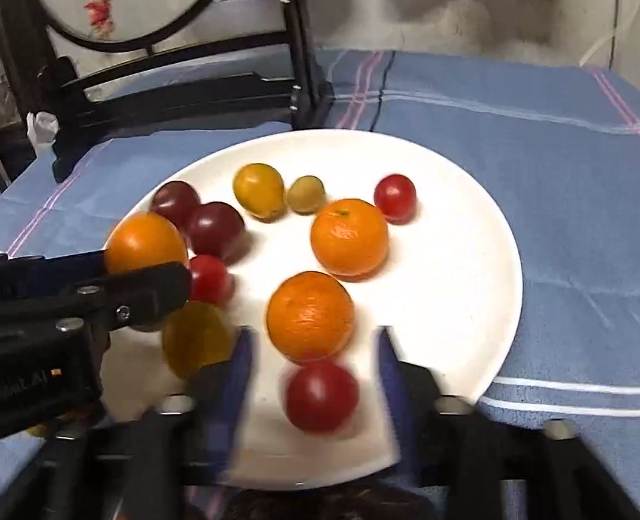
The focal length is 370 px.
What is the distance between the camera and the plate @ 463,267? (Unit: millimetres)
Roughly 203 mm from the viewpoint.
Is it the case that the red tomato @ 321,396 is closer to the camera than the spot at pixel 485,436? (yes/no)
no
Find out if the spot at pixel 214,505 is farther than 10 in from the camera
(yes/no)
no
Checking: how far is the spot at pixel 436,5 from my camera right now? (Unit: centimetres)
The spot at pixel 436,5 sits about 75.5 cm away.
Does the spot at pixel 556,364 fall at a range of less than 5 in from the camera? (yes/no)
no
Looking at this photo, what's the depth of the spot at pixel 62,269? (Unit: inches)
Roughly 5.0 in.
